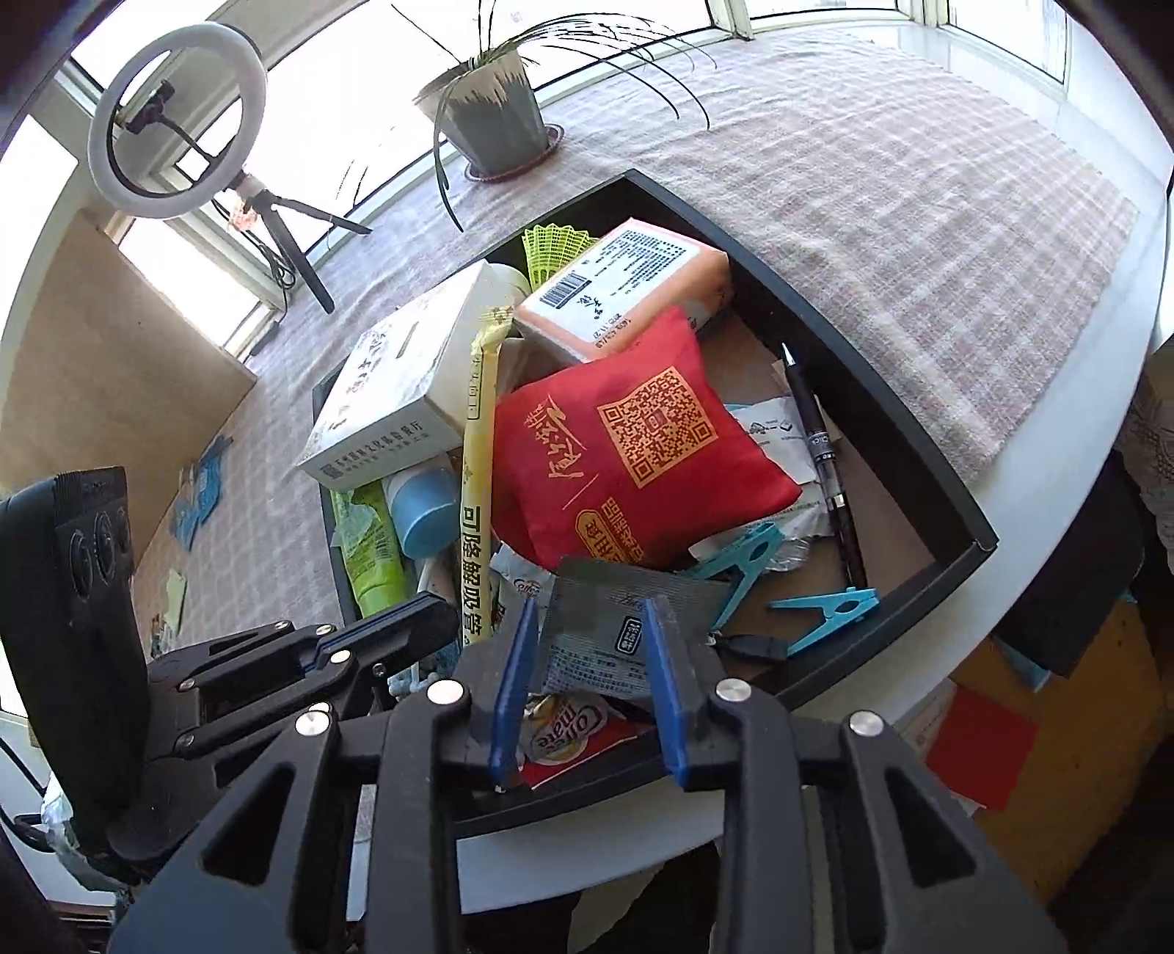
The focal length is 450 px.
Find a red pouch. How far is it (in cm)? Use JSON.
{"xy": [621, 459], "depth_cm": 16.3}
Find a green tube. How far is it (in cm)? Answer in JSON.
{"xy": [365, 534], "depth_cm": 24.2}
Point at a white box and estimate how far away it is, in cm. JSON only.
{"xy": [393, 412], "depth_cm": 18.8}
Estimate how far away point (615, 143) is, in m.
0.392
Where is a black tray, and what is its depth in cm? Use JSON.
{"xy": [907, 461], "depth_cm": 17.5}
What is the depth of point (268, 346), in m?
0.509
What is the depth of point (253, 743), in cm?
7.8
